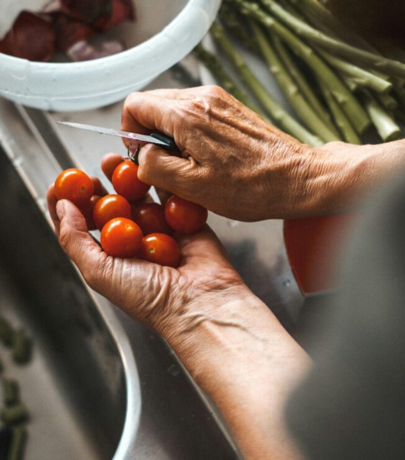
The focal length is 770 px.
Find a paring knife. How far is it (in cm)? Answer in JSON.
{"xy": [127, 135], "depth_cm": 52.5}
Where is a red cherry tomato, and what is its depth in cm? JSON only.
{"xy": [184, 215], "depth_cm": 53.5}
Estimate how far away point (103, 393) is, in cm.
60.9
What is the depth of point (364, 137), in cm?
62.9
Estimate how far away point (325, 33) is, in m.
0.644
